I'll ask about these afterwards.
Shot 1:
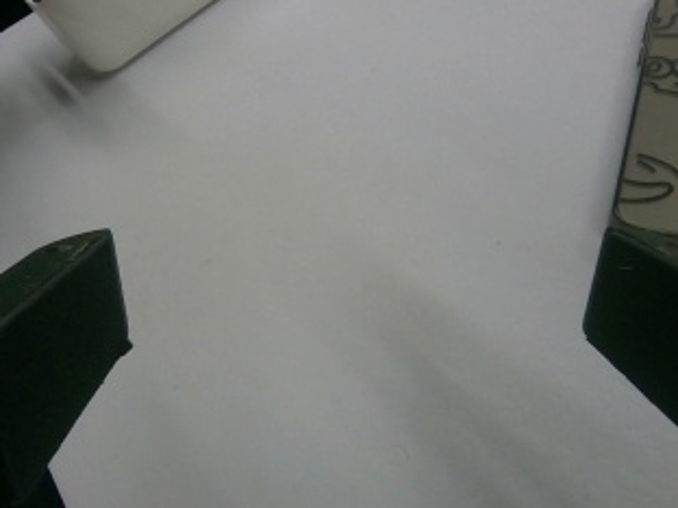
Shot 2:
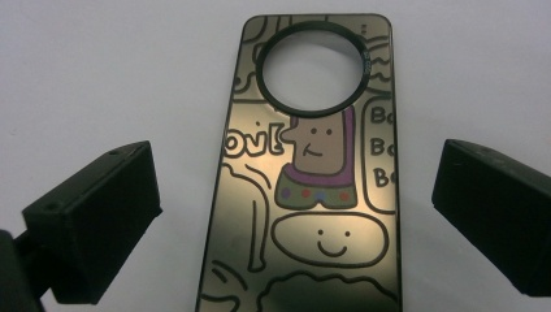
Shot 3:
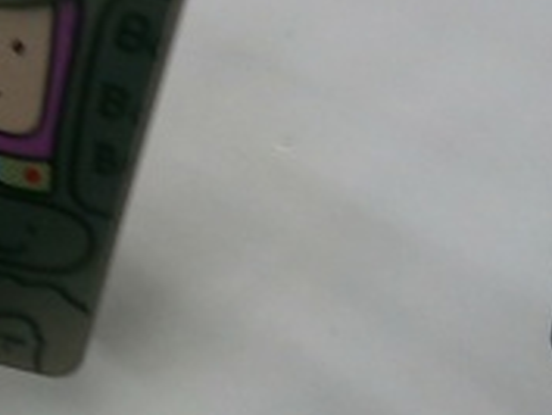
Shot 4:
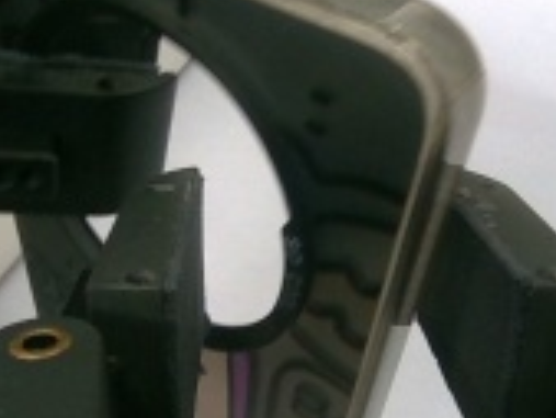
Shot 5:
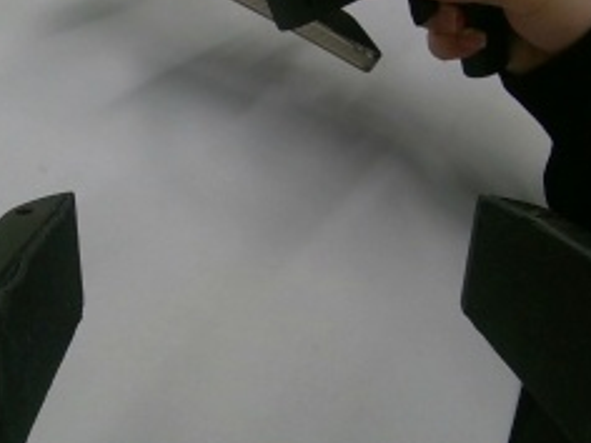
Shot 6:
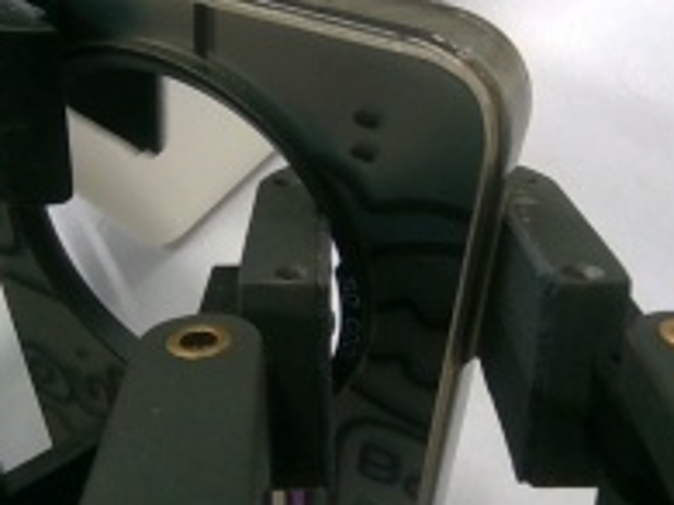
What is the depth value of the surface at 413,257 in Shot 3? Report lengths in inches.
8.0 inches from the camera.

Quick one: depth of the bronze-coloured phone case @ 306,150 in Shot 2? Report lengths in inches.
5.0 inches.

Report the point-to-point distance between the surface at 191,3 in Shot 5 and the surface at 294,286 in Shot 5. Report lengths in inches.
8.1 inches

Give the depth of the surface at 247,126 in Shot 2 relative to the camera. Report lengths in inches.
I'd estimate 5.3 inches.

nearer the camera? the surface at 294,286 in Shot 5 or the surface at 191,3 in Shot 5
Closer: the surface at 294,286 in Shot 5

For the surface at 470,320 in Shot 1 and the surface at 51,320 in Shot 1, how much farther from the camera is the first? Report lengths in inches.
My estimate is 4.3 inches.

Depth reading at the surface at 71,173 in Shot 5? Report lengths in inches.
About 9.3 inches from the camera.

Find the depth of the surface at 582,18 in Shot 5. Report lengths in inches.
The depth is 11.3 inches.

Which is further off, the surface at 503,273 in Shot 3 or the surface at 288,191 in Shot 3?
The surface at 288,191 in Shot 3 is more distant.

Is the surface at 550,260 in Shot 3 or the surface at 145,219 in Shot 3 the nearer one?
The closer one is the surface at 550,260 in Shot 3.

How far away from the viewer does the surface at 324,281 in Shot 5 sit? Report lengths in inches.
Its depth is about 11.0 inches.

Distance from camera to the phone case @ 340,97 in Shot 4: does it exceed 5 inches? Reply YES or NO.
NO

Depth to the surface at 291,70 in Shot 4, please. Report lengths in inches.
I'd say 3.3 inches.

